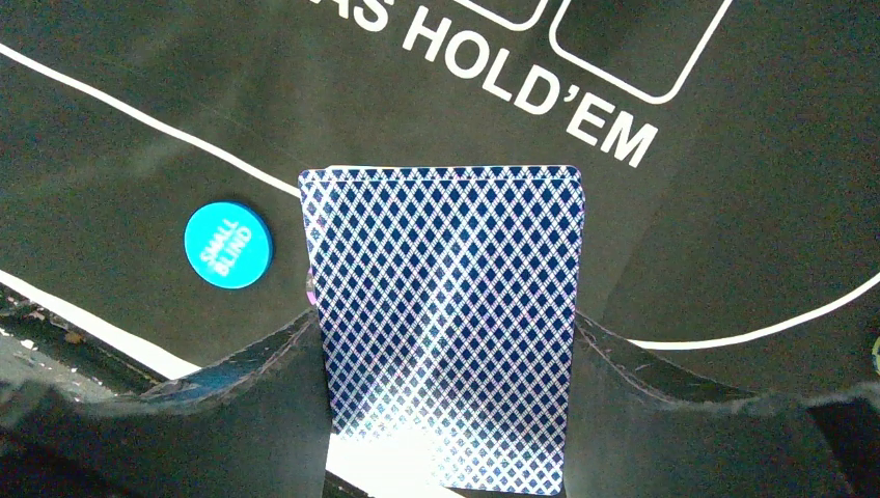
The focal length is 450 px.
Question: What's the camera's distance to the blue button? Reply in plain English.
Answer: Somewhere near 252 millimetres.

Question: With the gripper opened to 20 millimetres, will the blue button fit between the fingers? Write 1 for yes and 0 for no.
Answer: 0

